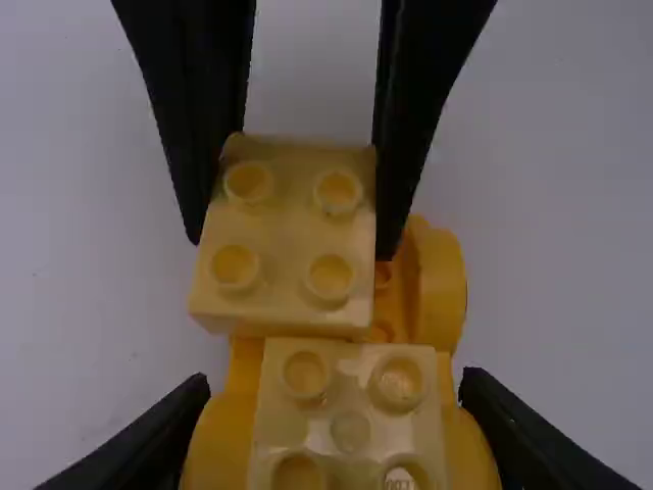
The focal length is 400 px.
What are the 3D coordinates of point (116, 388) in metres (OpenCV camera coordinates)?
(-0.059, 0.037, 0.106)

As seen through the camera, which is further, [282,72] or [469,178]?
[282,72]

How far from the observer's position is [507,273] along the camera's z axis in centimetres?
13.4

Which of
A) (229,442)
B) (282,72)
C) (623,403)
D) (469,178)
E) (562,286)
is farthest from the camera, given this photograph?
(282,72)

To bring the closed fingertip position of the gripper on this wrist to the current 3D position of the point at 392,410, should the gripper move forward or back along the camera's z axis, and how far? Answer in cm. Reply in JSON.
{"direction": "back", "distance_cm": 2.8}

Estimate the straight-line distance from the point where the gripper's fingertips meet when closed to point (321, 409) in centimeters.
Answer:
3.0

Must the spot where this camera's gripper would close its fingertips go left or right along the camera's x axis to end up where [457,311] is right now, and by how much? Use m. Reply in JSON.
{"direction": "right", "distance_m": 0.027}

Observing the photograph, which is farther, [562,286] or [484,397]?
[562,286]

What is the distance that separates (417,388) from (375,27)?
21.3cm

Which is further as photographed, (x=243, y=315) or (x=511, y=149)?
(x=511, y=149)

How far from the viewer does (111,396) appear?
10.5cm

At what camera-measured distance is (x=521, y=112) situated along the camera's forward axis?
185 millimetres

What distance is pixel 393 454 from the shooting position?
6.4cm

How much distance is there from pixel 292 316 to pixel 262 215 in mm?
21

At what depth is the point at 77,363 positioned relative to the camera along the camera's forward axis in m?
0.109

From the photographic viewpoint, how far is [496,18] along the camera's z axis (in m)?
0.234

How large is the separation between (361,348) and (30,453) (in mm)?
89

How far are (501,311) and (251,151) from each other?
0.091 metres

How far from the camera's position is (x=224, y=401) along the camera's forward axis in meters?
0.076

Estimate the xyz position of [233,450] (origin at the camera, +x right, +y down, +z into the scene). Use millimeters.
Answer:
(-18, 35, 68)

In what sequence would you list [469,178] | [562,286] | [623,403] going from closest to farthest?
[623,403], [562,286], [469,178]

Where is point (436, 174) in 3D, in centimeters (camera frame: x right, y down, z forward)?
(4.0, -3.0, 15.9)

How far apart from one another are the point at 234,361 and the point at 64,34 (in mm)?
212

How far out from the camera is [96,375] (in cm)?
10.7

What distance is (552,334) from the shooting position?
0.122 m

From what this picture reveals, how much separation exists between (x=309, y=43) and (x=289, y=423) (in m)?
0.198

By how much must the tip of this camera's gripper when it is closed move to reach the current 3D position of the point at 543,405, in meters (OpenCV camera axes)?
(0.057, 0.009, 0.015)
